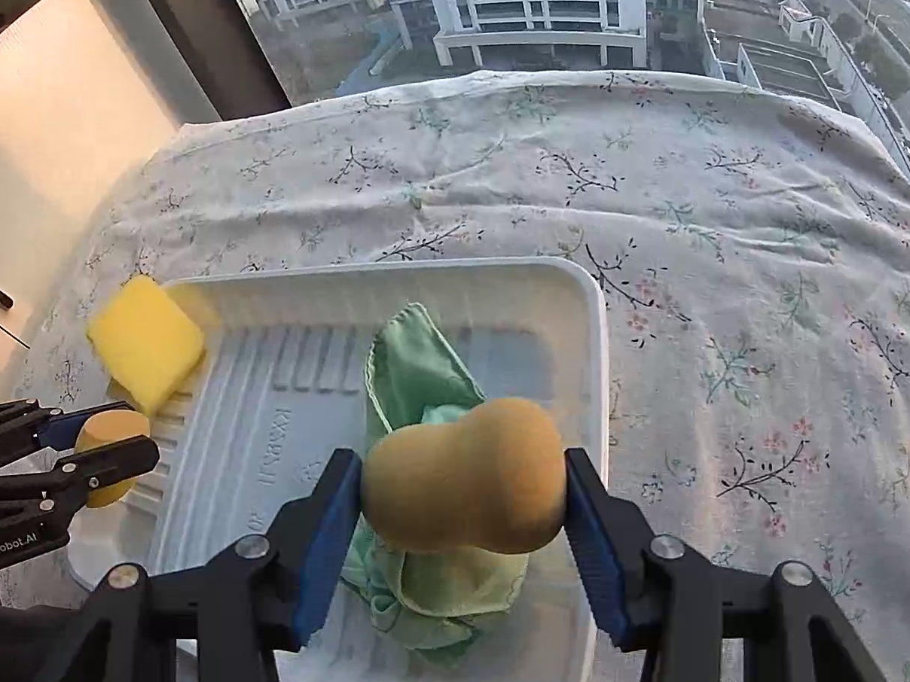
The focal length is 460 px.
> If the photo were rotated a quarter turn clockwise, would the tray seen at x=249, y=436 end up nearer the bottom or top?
top
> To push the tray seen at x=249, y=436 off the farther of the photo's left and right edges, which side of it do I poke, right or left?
left
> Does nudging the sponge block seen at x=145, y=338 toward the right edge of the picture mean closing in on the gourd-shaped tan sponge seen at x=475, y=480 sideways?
yes
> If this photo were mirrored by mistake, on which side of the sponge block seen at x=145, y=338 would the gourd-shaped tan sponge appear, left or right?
left
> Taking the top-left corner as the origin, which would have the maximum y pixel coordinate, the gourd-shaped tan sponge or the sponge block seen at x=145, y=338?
the gourd-shaped tan sponge
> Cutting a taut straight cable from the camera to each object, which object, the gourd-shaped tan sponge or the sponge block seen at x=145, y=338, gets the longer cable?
the sponge block
